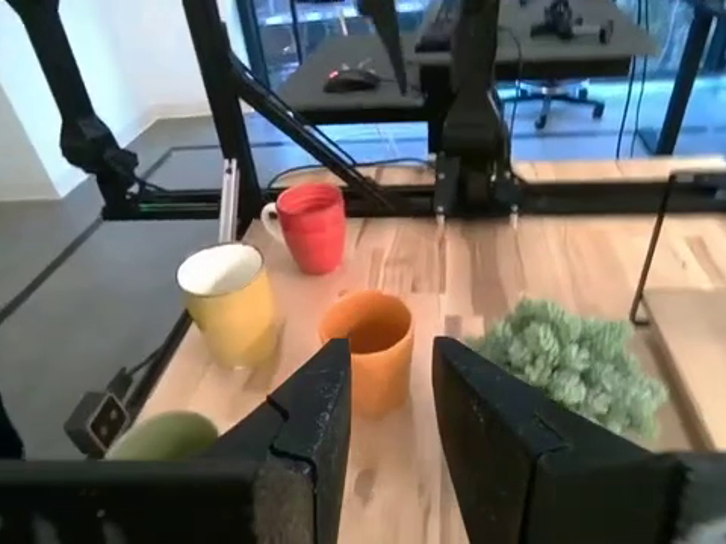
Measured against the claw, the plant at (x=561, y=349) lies right.
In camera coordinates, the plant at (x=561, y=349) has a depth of 352 mm.
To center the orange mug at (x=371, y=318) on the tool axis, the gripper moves 13 mm right and 159 mm down.
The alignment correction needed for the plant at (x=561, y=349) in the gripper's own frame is 144 mm right and 120 mm down.
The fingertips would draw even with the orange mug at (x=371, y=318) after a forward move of 347 mm.
